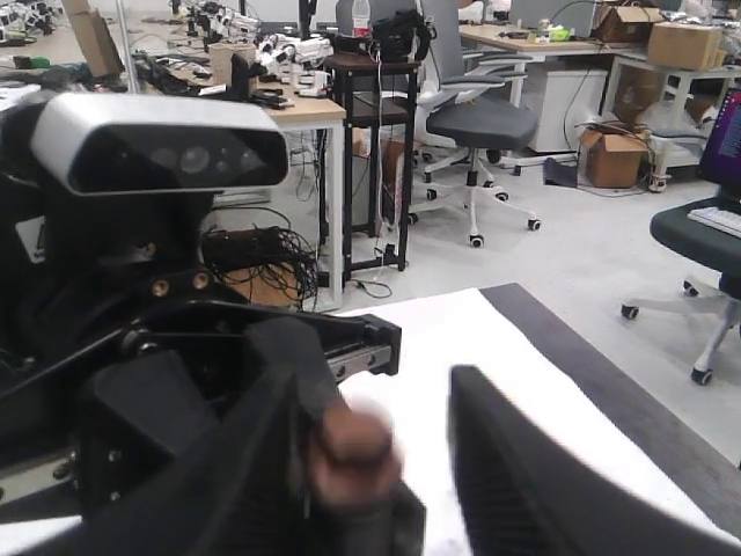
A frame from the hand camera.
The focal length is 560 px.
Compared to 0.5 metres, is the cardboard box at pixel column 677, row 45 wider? no
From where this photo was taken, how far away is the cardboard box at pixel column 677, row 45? 2.97 metres from the camera.
